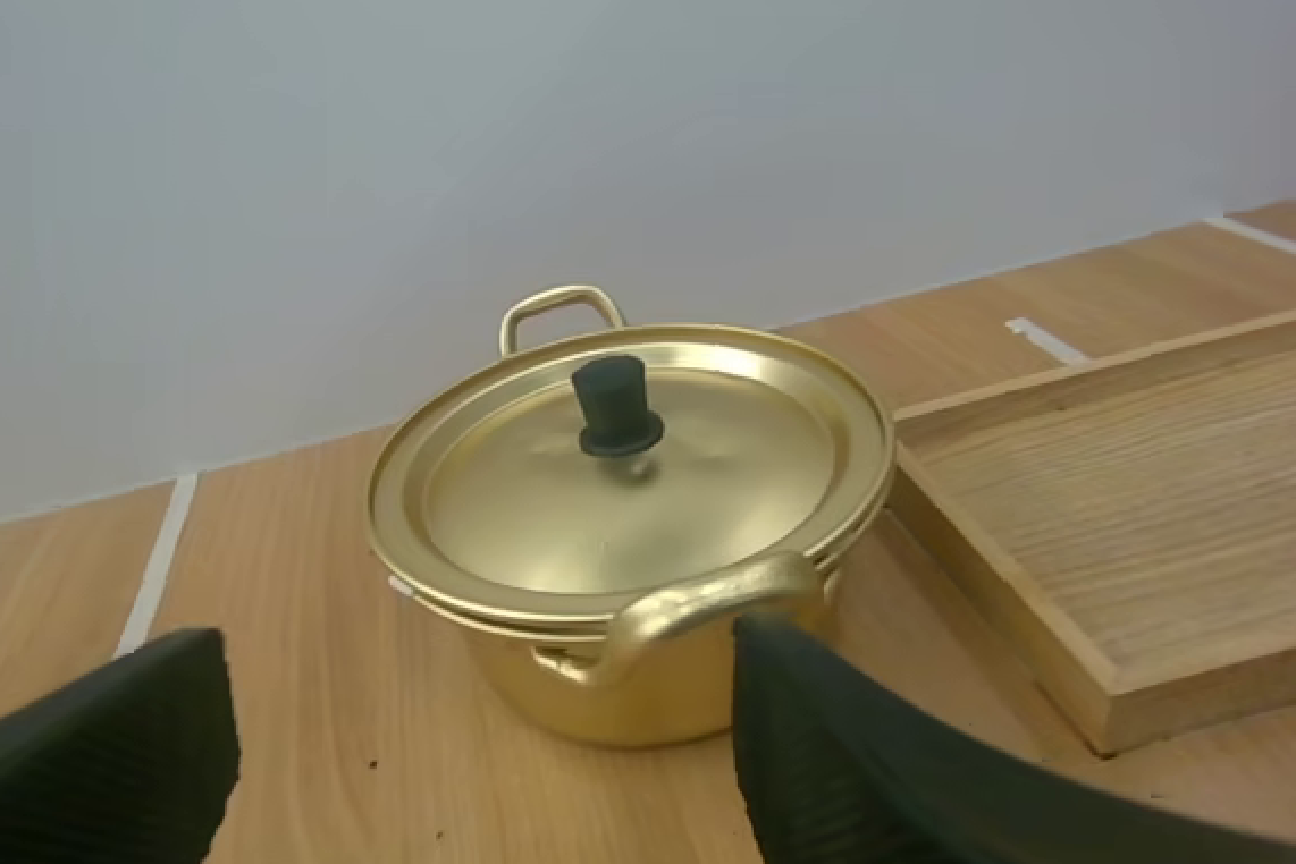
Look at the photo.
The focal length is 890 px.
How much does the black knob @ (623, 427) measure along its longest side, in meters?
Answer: 0.031 meters
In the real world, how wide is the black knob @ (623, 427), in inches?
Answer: 0.8 inches
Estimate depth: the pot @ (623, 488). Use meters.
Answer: 0.270 meters
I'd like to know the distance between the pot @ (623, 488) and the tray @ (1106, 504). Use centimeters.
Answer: 18.7 centimeters
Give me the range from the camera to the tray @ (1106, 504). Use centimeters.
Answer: 32.2 centimeters
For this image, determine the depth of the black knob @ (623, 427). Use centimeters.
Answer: 27.9 centimeters
